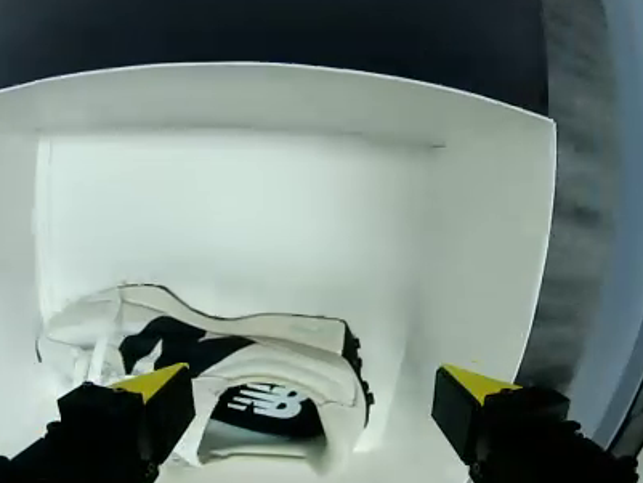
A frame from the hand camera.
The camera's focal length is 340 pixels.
depth to pixel column 263, row 98 (mm):
172
depth to the shoe at pixel column 222, row 381 (mm):
184
depth to pixel column 356, row 344 (mm):
274
depth to pixel column 204, row 366 (mm):
194
depth to pixel column 339, row 260 (mm):
263
depth to pixel column 363, row 117 (mm):
193
pixel column 398, row 194 z-depth (mm):
258
camera depth of pixel column 542, row 342 (mm):
293
